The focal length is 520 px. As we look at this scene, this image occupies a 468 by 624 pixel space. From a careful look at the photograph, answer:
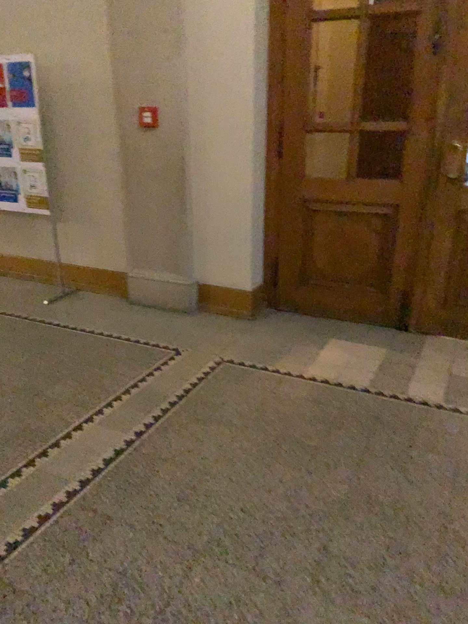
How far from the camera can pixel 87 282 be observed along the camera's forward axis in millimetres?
4711

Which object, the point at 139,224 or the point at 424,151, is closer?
the point at 424,151

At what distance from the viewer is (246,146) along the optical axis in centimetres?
370

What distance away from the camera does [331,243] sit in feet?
12.8

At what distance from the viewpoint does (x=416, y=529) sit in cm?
198

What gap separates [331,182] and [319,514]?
96.2 inches

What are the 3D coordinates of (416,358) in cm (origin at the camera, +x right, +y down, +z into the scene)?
(120, 35, 336)

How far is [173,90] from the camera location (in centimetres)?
366

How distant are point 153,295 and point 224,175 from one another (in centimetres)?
112

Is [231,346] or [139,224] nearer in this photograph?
[231,346]

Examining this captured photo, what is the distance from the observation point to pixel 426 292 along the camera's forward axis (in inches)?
145

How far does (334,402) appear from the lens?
2.85 meters

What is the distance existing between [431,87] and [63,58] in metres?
2.79

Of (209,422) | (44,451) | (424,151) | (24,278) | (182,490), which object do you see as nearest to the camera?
(182,490)

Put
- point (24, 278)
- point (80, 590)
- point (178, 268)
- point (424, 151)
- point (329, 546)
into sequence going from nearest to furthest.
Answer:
point (80, 590) < point (329, 546) < point (424, 151) < point (178, 268) < point (24, 278)

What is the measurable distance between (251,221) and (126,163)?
108 centimetres

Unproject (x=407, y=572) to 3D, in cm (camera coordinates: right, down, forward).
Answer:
(60, 92, 178)

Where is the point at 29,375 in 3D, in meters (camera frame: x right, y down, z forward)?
(-1.24, 0.43, 3.14)

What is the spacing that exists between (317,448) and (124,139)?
2.75 meters

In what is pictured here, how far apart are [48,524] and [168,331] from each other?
191 cm

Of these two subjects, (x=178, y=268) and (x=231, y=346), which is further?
(x=178, y=268)

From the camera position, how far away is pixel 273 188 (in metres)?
3.93

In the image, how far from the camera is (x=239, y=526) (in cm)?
199
